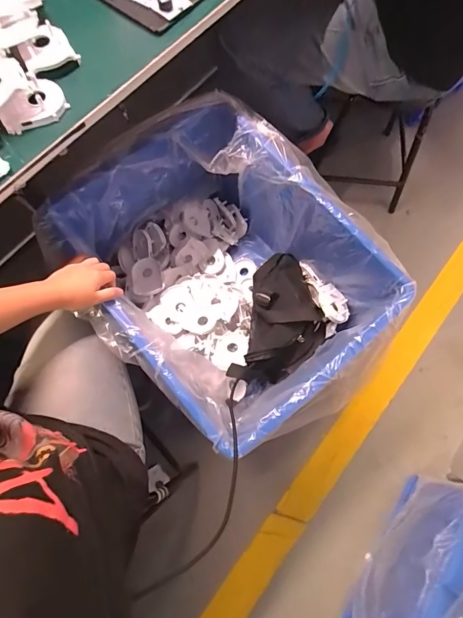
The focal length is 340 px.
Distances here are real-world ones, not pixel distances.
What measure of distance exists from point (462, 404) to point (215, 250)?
0.888 meters

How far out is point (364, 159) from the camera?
105.1cm

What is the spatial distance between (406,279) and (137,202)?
21.06 inches

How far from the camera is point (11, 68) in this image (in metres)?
0.425

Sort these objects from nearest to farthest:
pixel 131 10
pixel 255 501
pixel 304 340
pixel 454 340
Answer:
1. pixel 131 10
2. pixel 304 340
3. pixel 255 501
4. pixel 454 340

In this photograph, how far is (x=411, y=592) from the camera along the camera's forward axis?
70.1 centimetres

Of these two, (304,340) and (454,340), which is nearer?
(304,340)

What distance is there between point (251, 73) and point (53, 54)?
47.2 cm

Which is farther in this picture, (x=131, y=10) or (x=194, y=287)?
(x=194, y=287)

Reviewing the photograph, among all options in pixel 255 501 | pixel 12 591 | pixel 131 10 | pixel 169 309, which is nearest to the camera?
pixel 12 591

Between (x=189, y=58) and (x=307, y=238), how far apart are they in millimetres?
445

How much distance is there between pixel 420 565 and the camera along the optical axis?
2.356 ft

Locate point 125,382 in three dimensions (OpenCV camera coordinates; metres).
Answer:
(-0.173, 0.121, 0.562)

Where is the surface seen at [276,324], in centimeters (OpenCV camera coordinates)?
(8.8, 3.0, 67.6)

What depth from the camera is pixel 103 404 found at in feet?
1.684

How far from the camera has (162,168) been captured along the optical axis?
0.688 m

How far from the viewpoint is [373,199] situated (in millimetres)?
1178

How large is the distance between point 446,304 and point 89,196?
1.055 meters

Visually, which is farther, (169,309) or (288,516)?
(288,516)

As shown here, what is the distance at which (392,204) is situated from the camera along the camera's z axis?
116.8 centimetres

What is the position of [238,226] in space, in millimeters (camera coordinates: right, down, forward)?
(18, -203, 848)

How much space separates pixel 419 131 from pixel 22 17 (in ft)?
3.026

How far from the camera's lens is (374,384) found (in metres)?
1.073
